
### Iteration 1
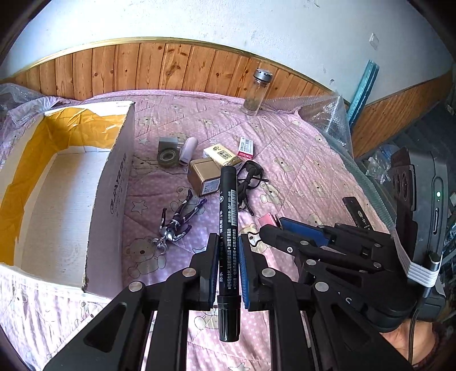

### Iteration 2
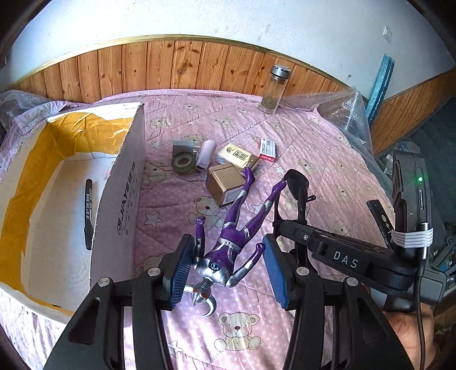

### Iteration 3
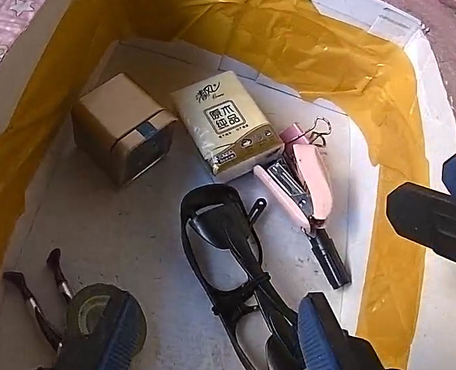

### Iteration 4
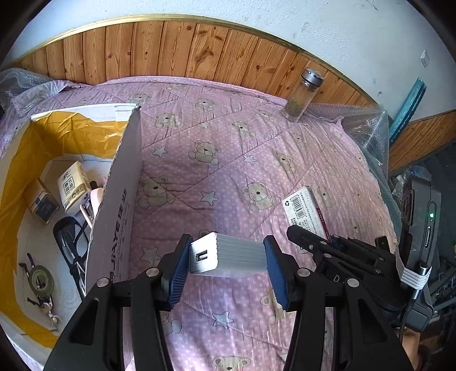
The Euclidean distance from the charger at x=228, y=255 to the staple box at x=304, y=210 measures 4.6 inches.
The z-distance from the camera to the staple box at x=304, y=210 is 6.9 inches.
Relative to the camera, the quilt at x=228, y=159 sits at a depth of 13.3 inches.
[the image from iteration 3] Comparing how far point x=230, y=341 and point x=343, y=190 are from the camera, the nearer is point x=230, y=341.
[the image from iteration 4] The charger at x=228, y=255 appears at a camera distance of 3.7 inches.
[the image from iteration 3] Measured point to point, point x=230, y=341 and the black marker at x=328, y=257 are 3.5 inches apart.
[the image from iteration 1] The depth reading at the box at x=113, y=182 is 7.3 inches.
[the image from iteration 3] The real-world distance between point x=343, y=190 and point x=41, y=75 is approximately 9.2 inches.
